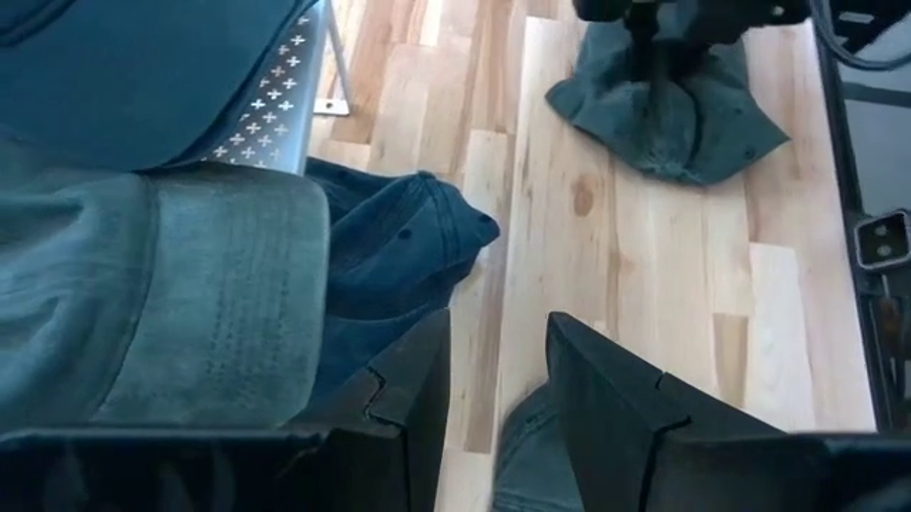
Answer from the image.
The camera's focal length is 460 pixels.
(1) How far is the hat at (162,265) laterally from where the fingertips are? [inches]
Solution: 5.3 in left
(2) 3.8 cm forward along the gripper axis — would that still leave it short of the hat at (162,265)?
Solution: yep
